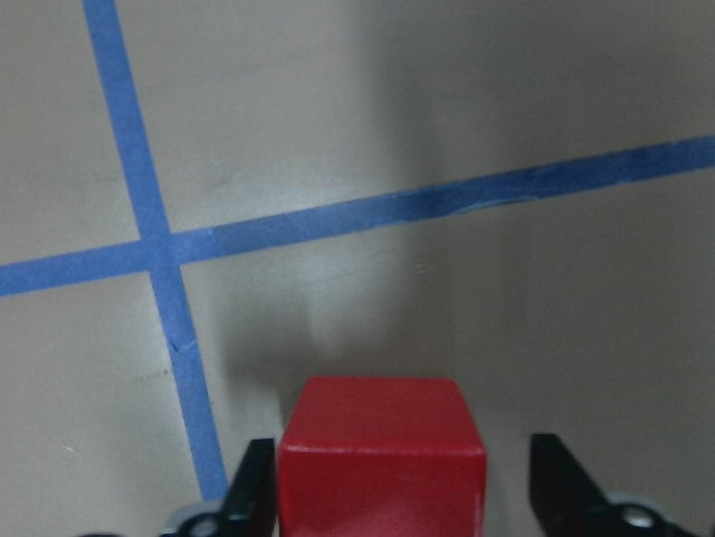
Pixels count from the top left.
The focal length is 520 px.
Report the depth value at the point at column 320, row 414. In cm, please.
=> 14.1
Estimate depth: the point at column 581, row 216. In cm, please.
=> 16.1
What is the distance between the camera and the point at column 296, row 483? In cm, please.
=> 12.4
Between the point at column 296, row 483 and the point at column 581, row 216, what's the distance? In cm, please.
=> 11.4
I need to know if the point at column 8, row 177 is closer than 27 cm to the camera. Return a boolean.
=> true
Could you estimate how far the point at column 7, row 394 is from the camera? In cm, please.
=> 17.4
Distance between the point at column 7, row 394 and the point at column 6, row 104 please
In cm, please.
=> 9.5
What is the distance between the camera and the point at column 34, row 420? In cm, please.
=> 17.5
